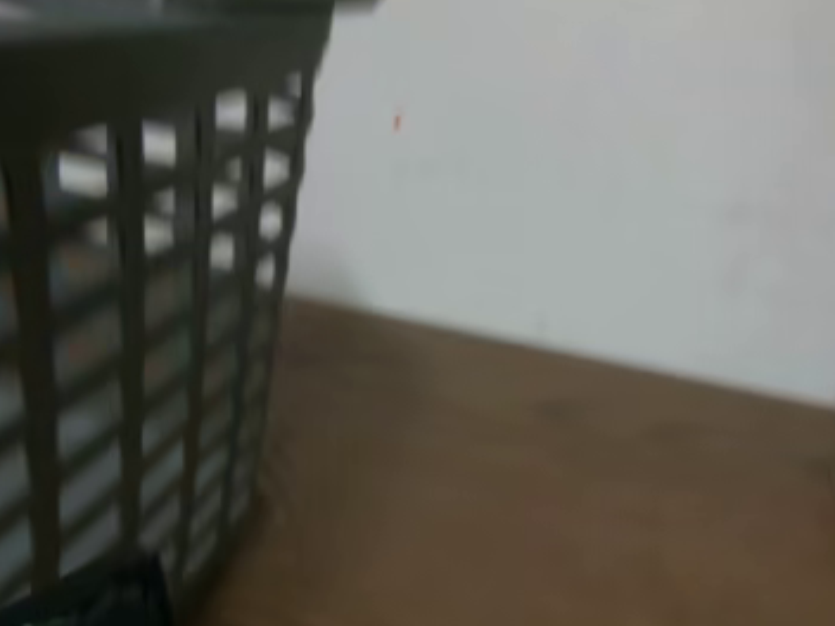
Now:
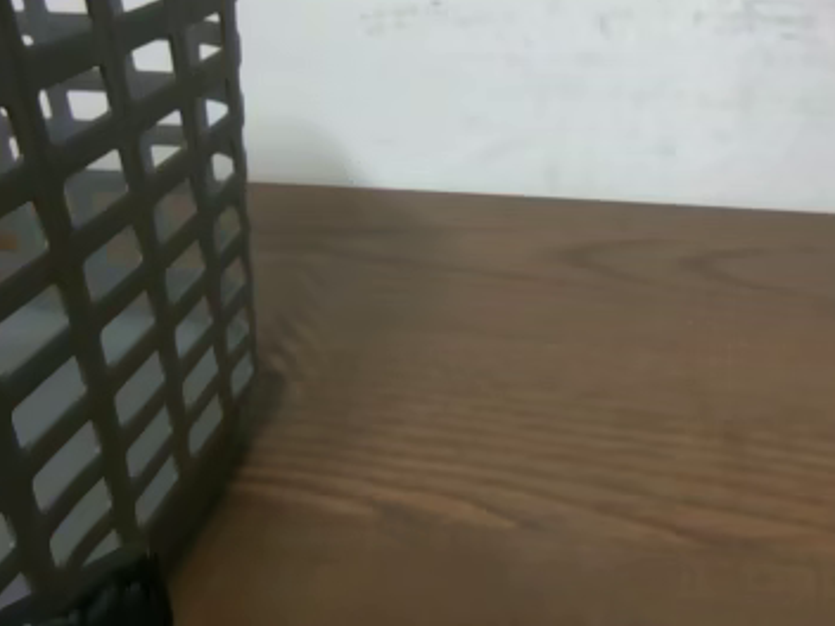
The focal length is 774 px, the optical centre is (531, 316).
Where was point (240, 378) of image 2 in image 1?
[236, 510]
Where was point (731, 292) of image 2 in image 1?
[694, 470]
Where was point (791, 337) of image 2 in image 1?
[744, 524]
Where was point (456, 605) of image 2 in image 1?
out of view
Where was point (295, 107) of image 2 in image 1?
[314, 228]
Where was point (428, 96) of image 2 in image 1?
[439, 238]
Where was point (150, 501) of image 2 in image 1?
hidden
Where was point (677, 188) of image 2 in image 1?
[656, 356]
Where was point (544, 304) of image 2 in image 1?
[520, 458]
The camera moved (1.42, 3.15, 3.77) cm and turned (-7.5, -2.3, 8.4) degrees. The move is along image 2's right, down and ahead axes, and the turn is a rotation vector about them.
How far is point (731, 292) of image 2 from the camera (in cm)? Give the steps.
Same point in image 1: (694, 470)
Lens distortion: small
With the camera's turn undone = (694, 470) rotated by (7.5, 2.3, -8.4) degrees = (737, 341)
Disparity in y = 341 − 292 = 49 px
Pixels from centre = 341 − 316 = 25 px
Depth = (focal length × move down − pixels from centre × move ahead) / disparity = (774 × 3.15 − 25 × 3.77) / 49 = (2438.1 − 94.25) / 49 = 2343.85 / 49 = 47.8 cm
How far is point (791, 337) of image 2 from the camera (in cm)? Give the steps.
Same point in image 1: (744, 524)
Lens distortion: small
With the camera's turn undone = (744, 524) rotated by (7.5, 2.3, -8.4) degrees = (793, 386)
Disparity in y = 386 − 337 = 49 px
Pixels from centre = 386 − 316 = 70 px
Depth = (focal length × move down − pixels from centre × move ahead) / disparity = (774 × 3.15 − 70 × 3.77) / 49 = (2438.1 − 263.9) / 49 = 2174.2 / 49 = 44.4 cm
